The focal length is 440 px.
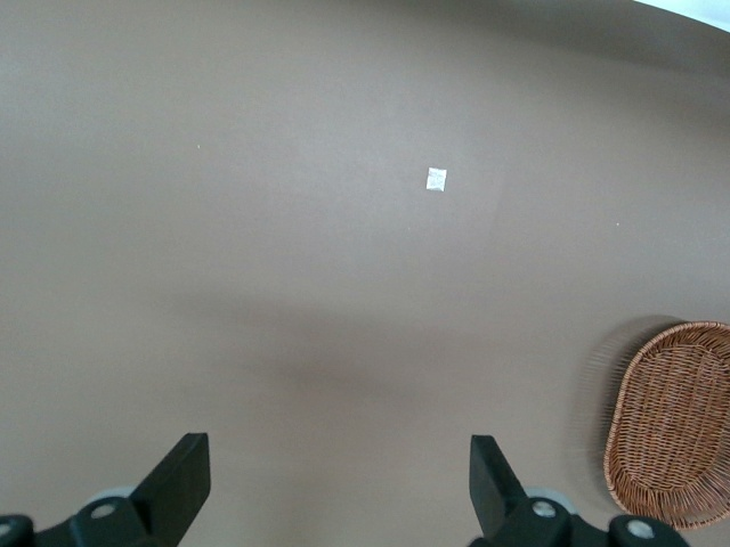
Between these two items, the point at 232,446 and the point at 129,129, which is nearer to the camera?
the point at 129,129

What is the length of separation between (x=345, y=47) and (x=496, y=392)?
51.0 centimetres

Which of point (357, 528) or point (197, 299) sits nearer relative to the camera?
point (197, 299)

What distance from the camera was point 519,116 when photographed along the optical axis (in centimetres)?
57.9

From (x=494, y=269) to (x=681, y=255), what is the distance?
266mm

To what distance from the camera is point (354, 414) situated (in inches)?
24.72

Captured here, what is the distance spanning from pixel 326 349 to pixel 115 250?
311 mm

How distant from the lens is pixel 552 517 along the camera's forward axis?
9.2cm

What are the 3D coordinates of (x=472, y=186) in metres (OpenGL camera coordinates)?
(0.139, 0.124, -0.589)

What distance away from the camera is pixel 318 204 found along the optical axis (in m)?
0.586

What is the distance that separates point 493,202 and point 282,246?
0.949 ft

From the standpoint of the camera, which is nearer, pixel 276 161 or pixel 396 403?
pixel 276 161

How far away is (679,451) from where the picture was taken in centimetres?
65.0

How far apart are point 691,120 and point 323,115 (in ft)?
1.620

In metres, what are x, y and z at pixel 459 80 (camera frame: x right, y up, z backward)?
(0.117, 0.257, -0.569)

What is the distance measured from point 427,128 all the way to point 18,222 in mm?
548

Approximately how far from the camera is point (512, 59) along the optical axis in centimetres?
56.8

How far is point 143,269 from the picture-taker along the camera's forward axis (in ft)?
1.933

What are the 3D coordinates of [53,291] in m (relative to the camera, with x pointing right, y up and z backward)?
(-0.422, -0.016, -0.589)

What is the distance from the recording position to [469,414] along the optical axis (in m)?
0.635

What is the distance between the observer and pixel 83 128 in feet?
1.847
